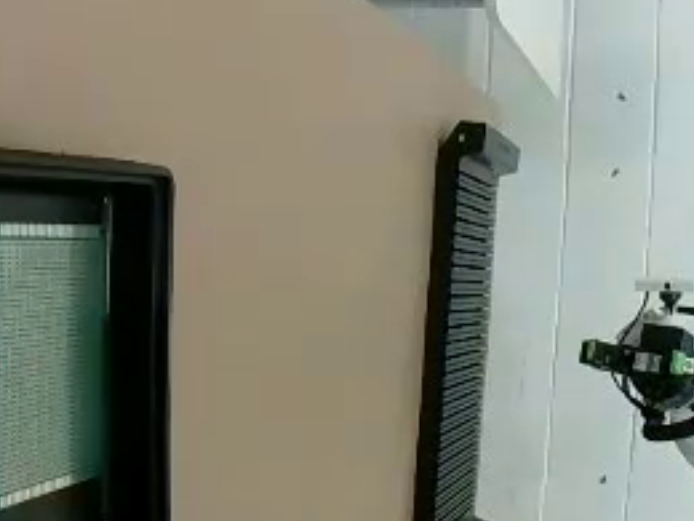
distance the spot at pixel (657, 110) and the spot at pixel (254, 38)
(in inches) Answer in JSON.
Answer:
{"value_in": 66}
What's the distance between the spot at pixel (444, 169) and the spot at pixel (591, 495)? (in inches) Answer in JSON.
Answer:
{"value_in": 53}
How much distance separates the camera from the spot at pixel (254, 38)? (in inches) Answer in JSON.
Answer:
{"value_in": 23}
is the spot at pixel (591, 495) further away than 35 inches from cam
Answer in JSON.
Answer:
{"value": true}
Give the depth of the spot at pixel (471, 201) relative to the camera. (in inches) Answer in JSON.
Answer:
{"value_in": 39}
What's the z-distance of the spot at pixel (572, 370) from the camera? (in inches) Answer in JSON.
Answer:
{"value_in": 82}
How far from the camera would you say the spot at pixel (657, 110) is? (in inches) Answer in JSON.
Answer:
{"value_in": 81}
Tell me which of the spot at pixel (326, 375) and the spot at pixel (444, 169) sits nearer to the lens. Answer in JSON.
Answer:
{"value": "spot at pixel (326, 375)"}
